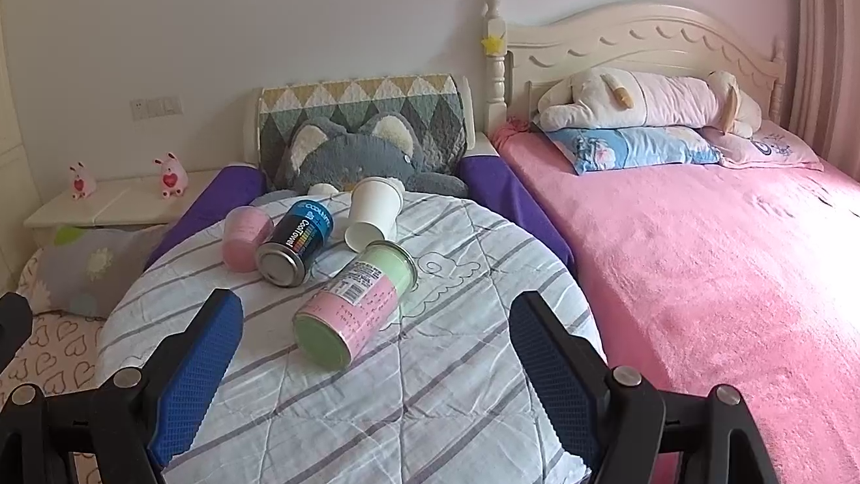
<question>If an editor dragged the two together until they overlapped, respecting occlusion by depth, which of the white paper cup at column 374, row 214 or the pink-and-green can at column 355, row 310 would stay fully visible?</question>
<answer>the pink-and-green can</answer>
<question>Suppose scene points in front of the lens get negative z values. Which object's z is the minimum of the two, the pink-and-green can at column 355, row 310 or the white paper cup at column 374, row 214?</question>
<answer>the white paper cup</answer>
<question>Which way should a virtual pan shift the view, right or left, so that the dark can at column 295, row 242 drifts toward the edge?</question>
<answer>right</answer>
